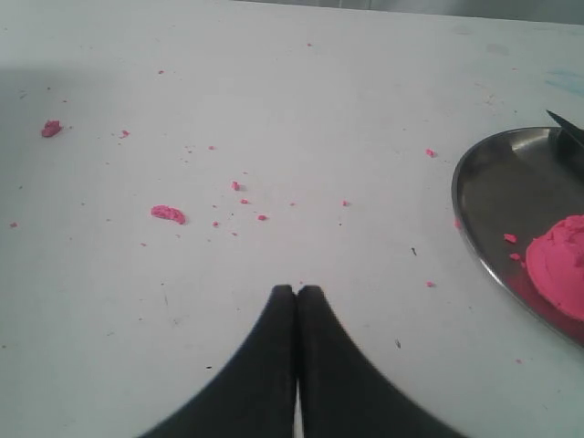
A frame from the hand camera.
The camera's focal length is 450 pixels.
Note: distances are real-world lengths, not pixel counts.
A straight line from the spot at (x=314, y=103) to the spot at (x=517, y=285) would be 251 millimetres long.
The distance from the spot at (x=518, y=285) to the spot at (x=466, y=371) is 81 millimetres.
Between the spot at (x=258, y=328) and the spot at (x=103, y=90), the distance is 398 millimetres.
